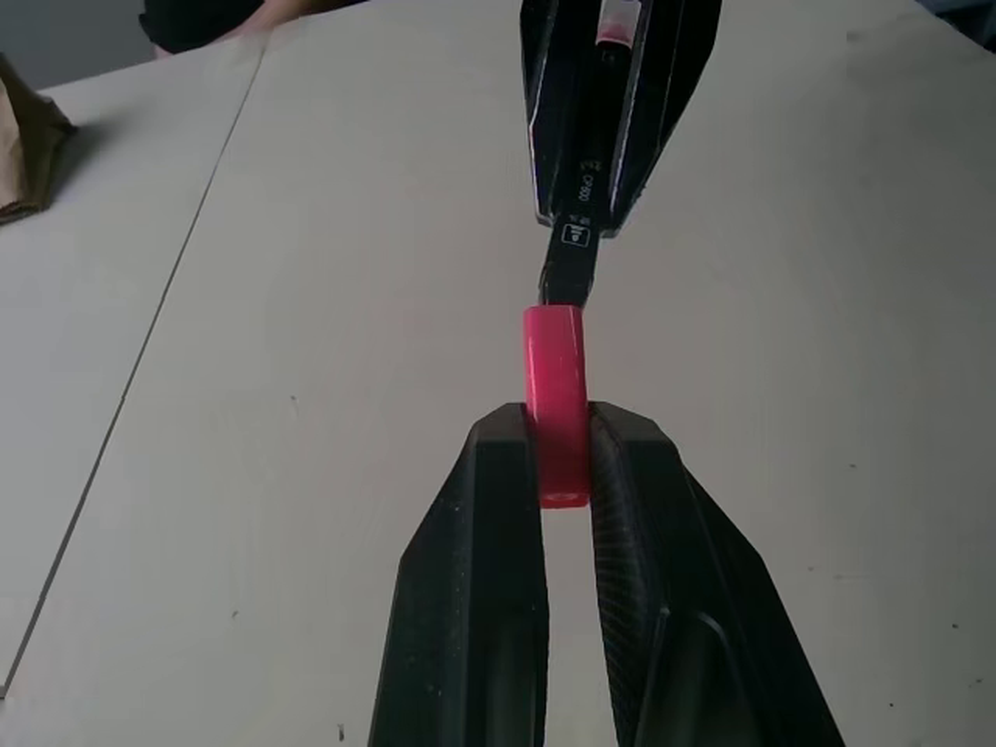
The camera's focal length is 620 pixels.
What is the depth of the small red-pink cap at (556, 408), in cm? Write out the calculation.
Actual span ≈ 3.2 cm
Opposite edges: (550, 306), (563, 508)
Span in the image = √((563 - 550)² + (508 - 306)²) = 202 px
Depth = focal length × actual span / span in the image = 620 × 3.2 / 202 = 9.8 cm
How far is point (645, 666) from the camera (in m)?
0.062
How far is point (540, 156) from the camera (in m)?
0.113
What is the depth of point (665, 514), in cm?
6.7
